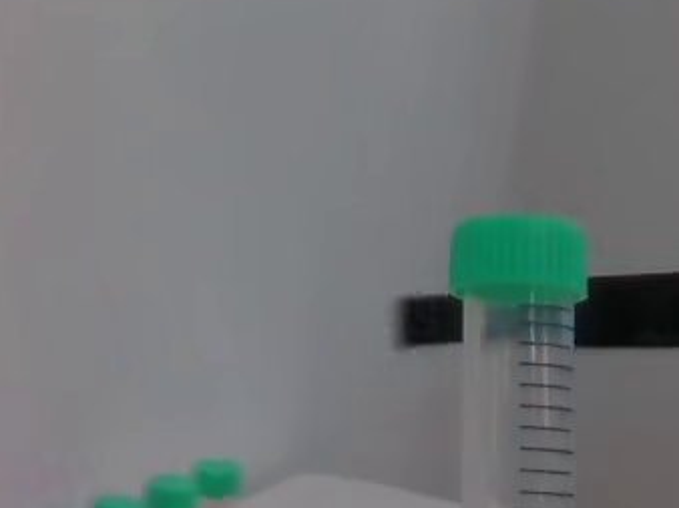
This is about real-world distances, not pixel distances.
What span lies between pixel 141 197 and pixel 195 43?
0.10m

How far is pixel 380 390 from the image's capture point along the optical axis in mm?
997

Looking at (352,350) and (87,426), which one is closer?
(87,426)

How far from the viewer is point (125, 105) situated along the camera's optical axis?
631 mm

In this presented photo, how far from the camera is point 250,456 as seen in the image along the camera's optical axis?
2.685 ft

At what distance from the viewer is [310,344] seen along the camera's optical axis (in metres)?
0.88

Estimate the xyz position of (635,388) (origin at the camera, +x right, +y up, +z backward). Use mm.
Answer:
(256, -117, -1111)

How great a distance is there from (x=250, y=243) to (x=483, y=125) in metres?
0.38

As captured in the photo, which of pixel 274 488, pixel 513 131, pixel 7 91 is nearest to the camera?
pixel 7 91

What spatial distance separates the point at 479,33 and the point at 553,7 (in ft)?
0.41

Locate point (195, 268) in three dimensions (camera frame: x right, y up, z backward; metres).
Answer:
(-0.085, -0.008, -0.723)

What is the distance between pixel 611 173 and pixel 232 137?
501 millimetres

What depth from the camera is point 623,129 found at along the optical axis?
1129 millimetres

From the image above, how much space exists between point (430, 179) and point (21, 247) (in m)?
0.51

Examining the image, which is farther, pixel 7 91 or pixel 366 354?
pixel 366 354

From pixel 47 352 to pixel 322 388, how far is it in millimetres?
333

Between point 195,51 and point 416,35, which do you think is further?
point 416,35

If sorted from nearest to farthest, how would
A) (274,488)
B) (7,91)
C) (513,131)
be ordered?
(7,91)
(274,488)
(513,131)

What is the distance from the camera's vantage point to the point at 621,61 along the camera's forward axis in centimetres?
112.9

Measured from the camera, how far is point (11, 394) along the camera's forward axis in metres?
0.58

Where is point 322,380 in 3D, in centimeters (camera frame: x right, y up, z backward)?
(-1.3, -9.3, -90.3)

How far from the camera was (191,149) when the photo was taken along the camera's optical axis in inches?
27.48

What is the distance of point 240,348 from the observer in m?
0.79
